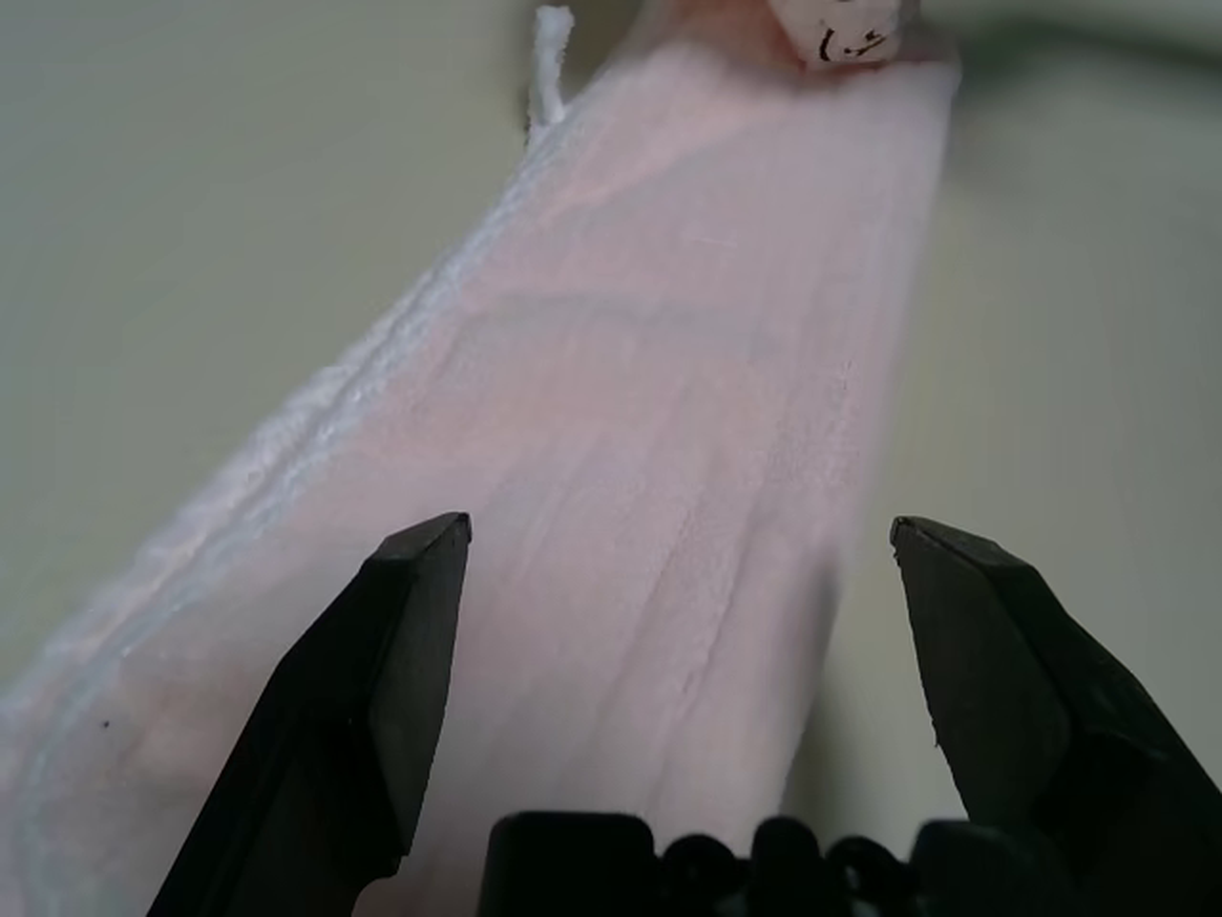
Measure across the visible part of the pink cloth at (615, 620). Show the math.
Actual size ≈ 13.2 cm
Edges: (344, 362), (783, 781)
Size in the image = sqrt((783 - 344)^2 + (781 - 362)^2) = 607 px
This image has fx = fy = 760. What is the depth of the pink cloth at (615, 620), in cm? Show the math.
Distance = focal length * actual size / size in the image = 760 * 13.2 / 607 = 16.5 cm
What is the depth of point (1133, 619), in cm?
16.1
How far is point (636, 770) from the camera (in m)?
0.135
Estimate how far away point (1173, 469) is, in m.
0.186
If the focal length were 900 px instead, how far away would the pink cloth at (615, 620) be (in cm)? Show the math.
Distance = focal length * actual size / size in the image = 900 * 13.2 / 607 = 19.6 cm
